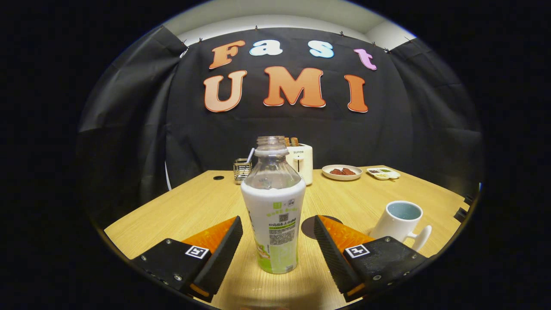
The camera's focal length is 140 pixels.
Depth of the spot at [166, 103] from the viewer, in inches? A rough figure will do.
25 in
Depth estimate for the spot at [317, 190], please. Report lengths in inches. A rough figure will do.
18 in
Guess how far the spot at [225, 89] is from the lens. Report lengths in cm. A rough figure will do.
68 cm
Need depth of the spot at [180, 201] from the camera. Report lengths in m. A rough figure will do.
0.36 m
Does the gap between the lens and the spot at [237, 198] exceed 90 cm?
no
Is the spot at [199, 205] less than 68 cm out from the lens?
yes
